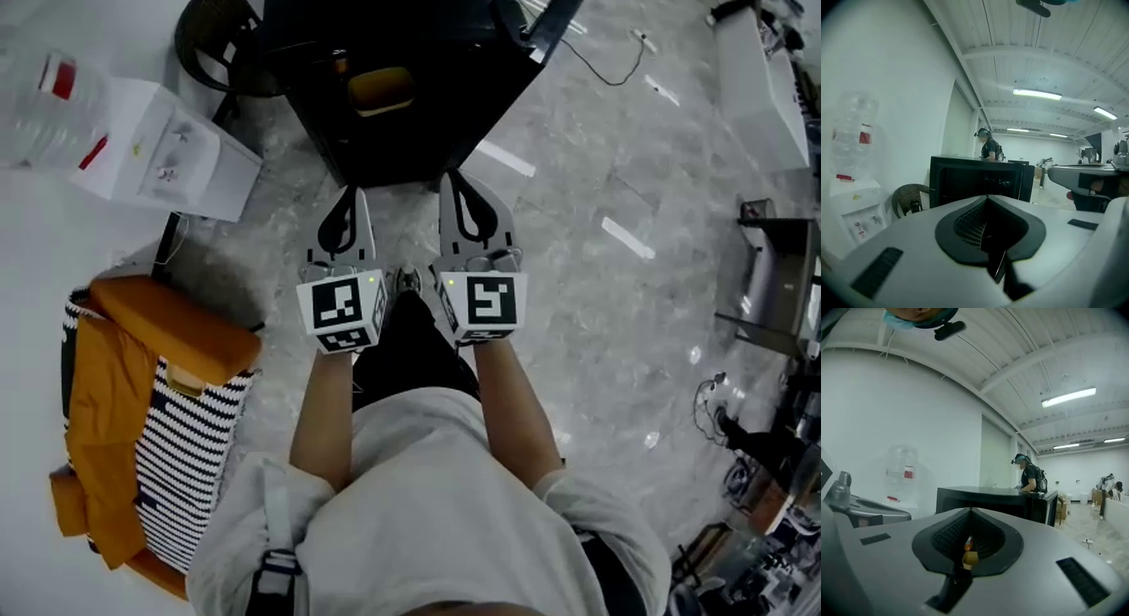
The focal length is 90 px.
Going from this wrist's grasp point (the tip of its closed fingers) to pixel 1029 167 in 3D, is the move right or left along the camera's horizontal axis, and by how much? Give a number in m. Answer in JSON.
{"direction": "right", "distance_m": 0.202}

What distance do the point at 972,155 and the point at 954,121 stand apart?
1.271 m

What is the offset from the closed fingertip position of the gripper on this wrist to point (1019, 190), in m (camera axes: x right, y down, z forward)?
(0.174, 0.113, 0.249)

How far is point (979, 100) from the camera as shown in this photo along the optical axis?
7.815 ft

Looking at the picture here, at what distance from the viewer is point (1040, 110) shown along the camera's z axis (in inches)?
89.86

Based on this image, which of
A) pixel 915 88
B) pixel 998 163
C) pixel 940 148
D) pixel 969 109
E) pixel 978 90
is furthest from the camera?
pixel 969 109

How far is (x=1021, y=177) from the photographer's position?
1.172 ft

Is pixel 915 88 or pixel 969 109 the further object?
pixel 969 109

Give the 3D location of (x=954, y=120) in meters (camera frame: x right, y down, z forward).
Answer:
(-0.432, -0.701, 1.836)

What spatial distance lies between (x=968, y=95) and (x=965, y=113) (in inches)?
18.61

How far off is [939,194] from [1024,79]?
247.6cm

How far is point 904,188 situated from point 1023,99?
3.221m

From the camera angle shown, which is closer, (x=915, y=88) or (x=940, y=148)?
(x=915, y=88)

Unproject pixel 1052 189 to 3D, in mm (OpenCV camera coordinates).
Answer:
(2415, 1166, 2167)

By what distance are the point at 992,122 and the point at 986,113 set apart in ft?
3.000

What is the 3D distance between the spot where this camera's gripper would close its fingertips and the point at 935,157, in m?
0.220

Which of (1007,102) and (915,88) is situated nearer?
(915,88)

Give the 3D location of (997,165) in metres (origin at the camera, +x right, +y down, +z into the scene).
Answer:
(0.084, 0.042, 0.328)

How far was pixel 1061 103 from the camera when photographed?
1.751 metres

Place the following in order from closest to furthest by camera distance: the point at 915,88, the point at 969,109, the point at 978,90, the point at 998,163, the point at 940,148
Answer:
the point at 998,163 < the point at 915,88 < the point at 940,148 < the point at 978,90 < the point at 969,109

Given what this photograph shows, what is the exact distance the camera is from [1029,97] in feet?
6.758

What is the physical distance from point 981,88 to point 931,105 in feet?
5.679

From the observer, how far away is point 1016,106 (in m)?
2.482

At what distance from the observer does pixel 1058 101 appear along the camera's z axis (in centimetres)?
174.1

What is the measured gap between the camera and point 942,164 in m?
0.279

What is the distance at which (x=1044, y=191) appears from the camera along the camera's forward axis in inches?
97.40

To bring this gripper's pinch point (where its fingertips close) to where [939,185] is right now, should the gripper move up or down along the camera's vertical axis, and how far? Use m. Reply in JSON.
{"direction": "down", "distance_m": 0.050}
